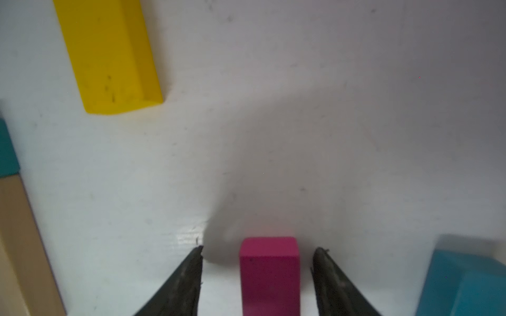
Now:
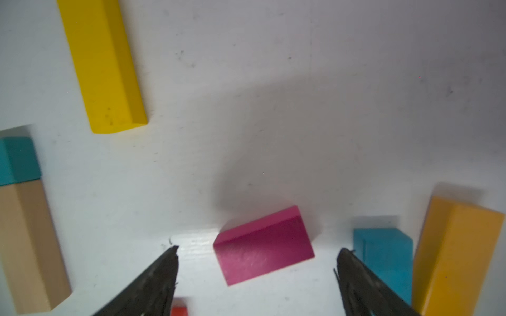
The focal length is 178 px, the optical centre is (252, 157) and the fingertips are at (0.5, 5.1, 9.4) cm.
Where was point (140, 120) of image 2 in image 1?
[154, 96]
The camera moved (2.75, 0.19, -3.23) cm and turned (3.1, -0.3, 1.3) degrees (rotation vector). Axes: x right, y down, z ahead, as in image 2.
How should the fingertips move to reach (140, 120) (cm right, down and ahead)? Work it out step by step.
Match in image 1: (154, 96)
Lens distortion: small
With the camera's turn undone = (154, 96) rotated by (-3.1, 0.3, -1.3) degrees = (156, 109)
Shift in x = 156 - 140 = 16 px
Pixels from centre = 156 - 252 = -96 px
Depth = (focal length · move right - pixels from centre · move ahead) / shift = (178 · 2.75 - (-96) · (-3.23)) / 16 = (489.5 - 310.08) / 16 = 179.42 / 16 = 11.2 cm
Right of the camera = (x - centre x) · depth / focal length = (140 - 252) · 11.2 / 178 = -7.0 cm
Down from the camera = (y - centre y) · depth / focal length = (120 - 157) · 11.2 / 178 = -2.3 cm
Offset = (right, down, depth) - fingertips = (-7.0, -2.3, 11.2) - (0.5, 5.1, 9.4) = (-7.5, -7.4, 1.8) cm
Would closing now pinch that exact spot? no
